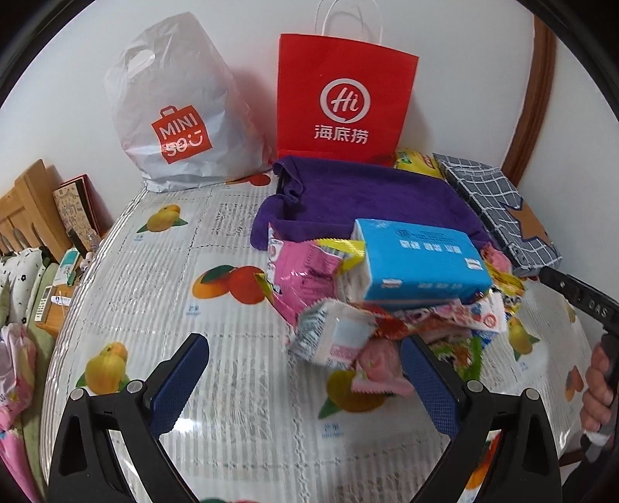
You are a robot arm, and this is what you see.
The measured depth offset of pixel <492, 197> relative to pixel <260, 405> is 25 cm.
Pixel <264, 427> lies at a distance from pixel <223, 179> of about 39 cm.
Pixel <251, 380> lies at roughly 18 cm from the camera.
